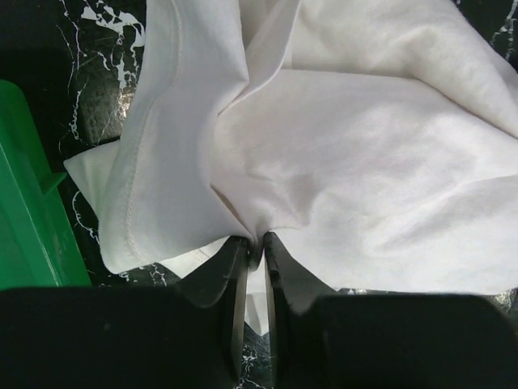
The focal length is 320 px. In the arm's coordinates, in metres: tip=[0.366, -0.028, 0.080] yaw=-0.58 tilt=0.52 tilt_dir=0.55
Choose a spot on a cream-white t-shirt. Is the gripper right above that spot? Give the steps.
Cream-white t-shirt: pixel (356, 163)
Going straight down, the gripper lands at: (245, 214)
Gap right in the picture ≈ 0.067 m
Gap up in the picture ≈ 0.024 m
Picture right, in the arm's axes = (cos(yaw), sin(yaw)) = (cos(-0.58), sin(-0.58)) = (0.836, -0.548)
Picture up, in the arm's axes = (-sin(yaw), cos(yaw)) = (0.548, 0.836)
Move = gap right × picture right + gap up × picture up = 0.067 × (0.836, -0.548) + 0.024 × (0.548, 0.836) = (0.069, -0.017) m
Goal = tip + move = (0.366, -0.028) + (0.069, -0.017) = (0.435, -0.045) m
Distance to move = √(0.069² + (-0.017)²) = 0.071 m
Lined up (within 0.02 m)? 0.071 ≥ 0.02, so no
